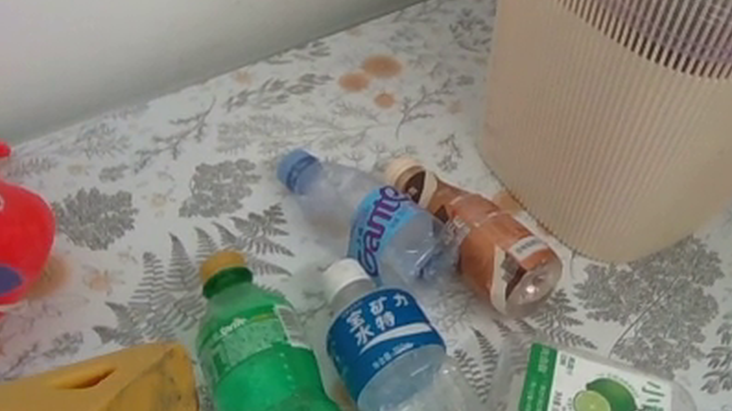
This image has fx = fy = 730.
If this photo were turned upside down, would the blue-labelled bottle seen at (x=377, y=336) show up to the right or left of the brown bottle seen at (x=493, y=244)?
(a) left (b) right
(b) right
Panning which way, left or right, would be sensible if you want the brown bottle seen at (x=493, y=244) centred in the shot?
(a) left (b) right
(b) right
